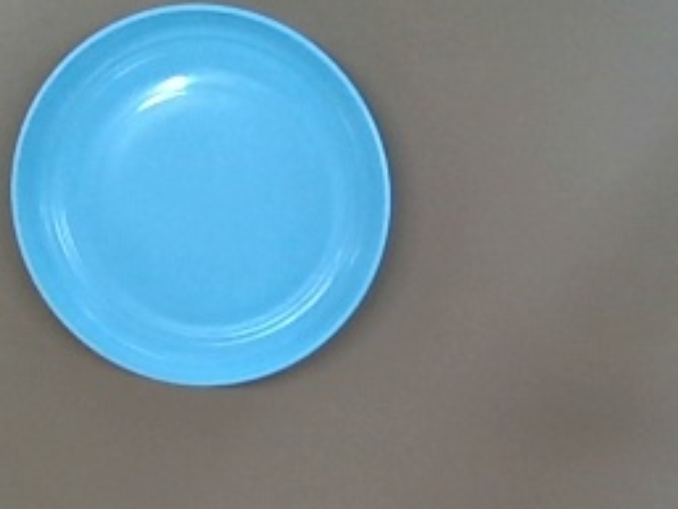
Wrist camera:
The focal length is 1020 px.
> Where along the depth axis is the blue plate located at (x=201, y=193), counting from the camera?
Roughly 21.8 in from the viewpoint.
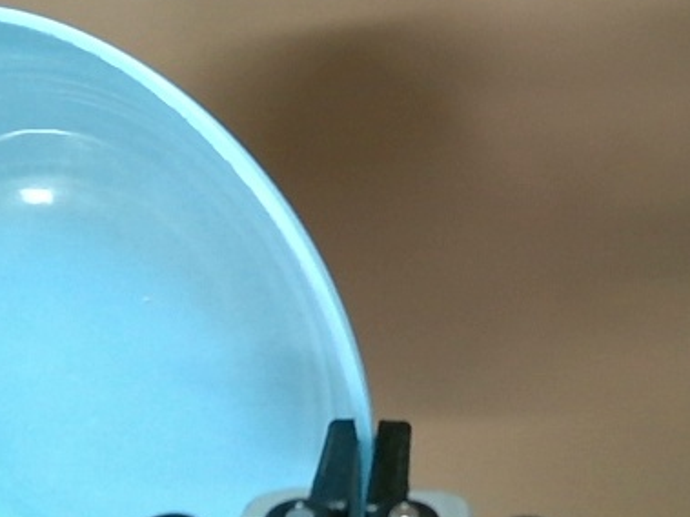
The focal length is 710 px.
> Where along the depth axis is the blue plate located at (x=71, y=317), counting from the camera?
Roughly 7.9 in from the viewpoint.
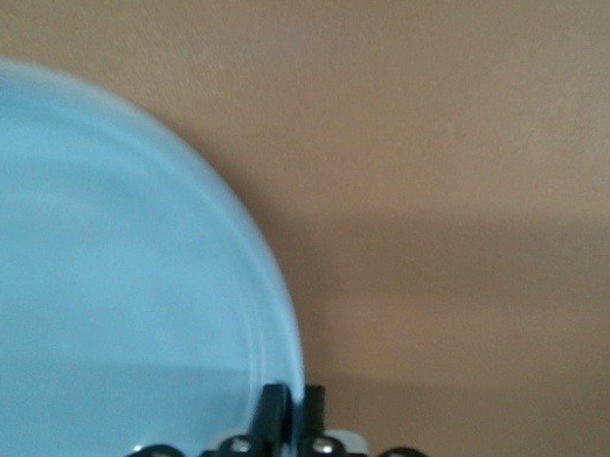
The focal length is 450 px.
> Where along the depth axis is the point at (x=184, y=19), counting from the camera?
Roughly 6.0 in from the viewpoint.
